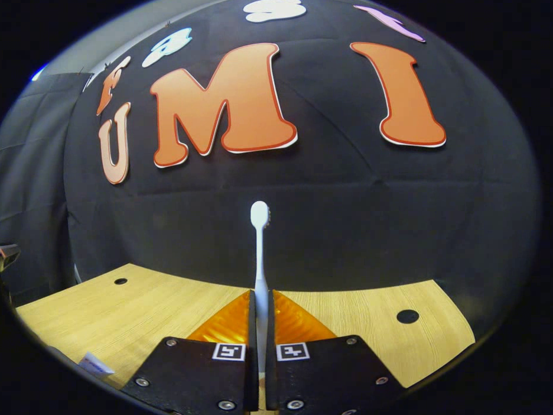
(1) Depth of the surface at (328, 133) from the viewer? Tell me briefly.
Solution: In this image, the depth of the surface at (328, 133) is roughly 308 millimeters.
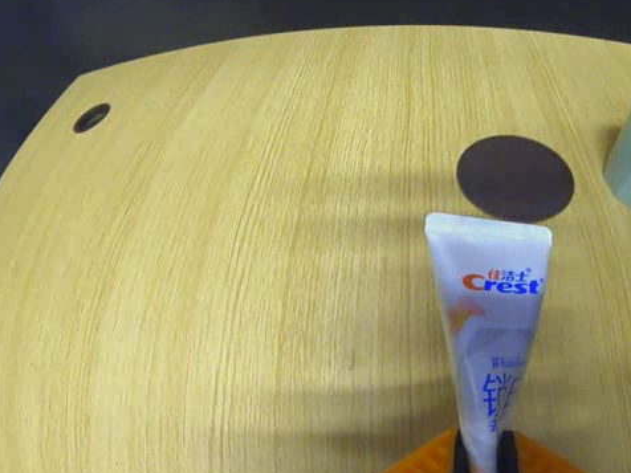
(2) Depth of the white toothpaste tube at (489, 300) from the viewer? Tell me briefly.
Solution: In this image, the depth of the white toothpaste tube at (489, 300) is roughly 107 millimeters.
